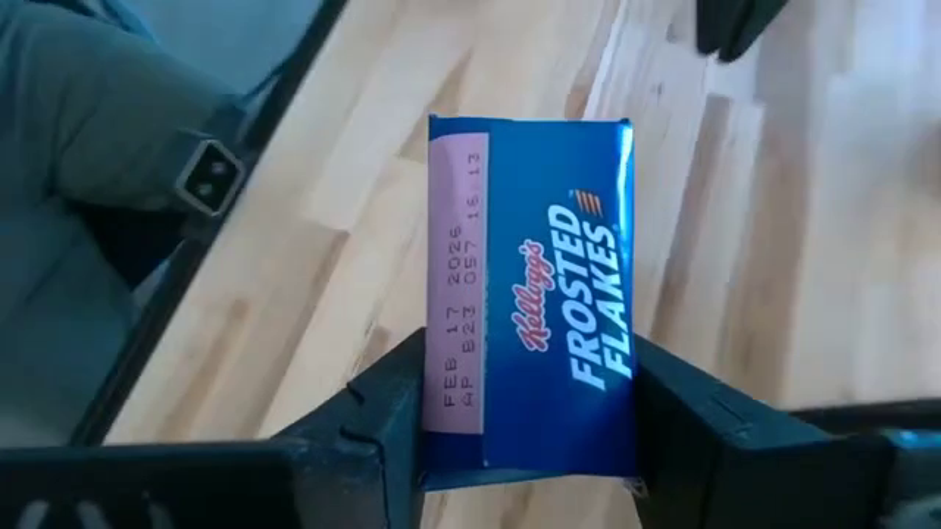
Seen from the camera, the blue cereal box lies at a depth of 84mm.
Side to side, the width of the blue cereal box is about 36mm.
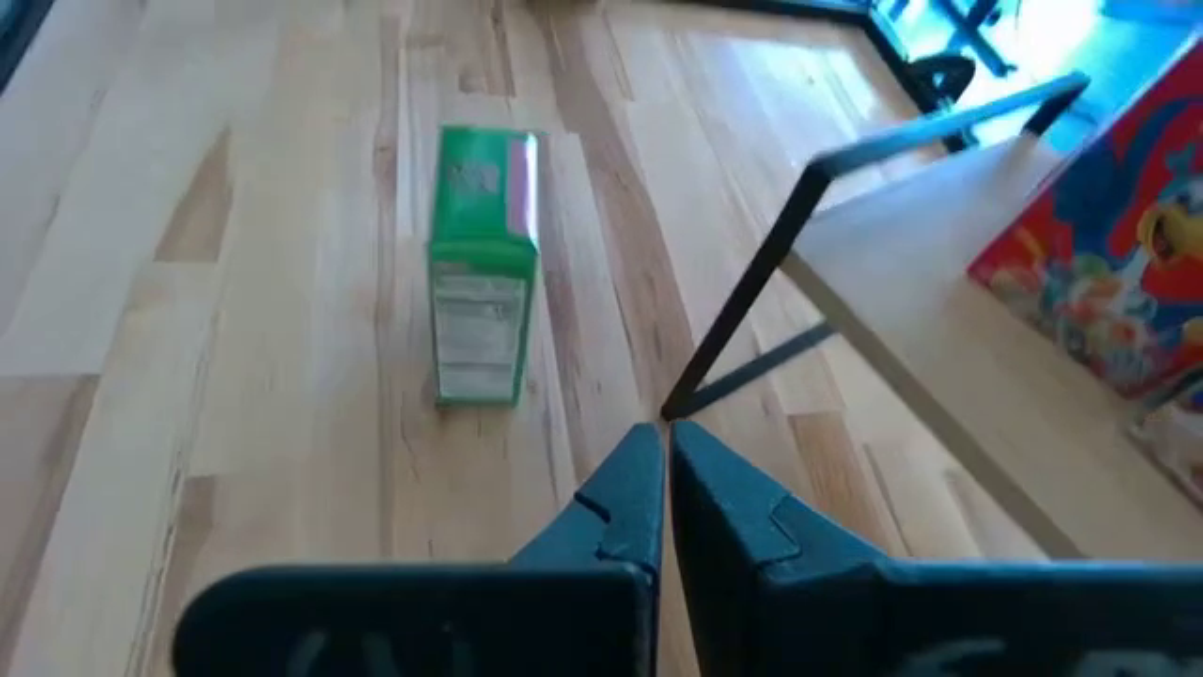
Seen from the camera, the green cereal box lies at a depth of 229mm.
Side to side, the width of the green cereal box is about 40mm.
